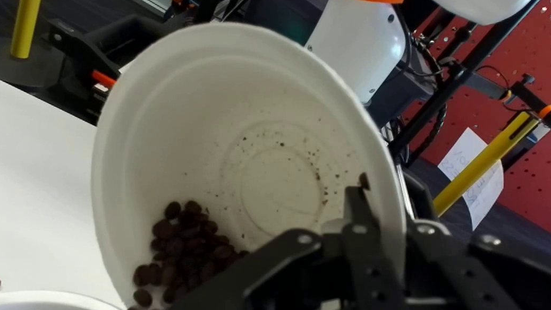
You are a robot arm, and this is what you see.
[request] Guess how far the point at column 92, row 3 is from the lens.
[reply] 2.591 m.
[request] Taking depth into account, what's the distance between the point at column 300, row 41 and the white bowl seen at column 242, row 92?
[reply] 0.505 m.
[request] How far does the point at column 48, row 183 sit from the point at column 349, row 77?
[reply] 0.327 m.
[request] I'm trying to figure out if the point at column 431, row 187 or the white bowl seen at column 242, row 92 is closer to the camera. Which?
[reply] The white bowl seen at column 242, row 92.
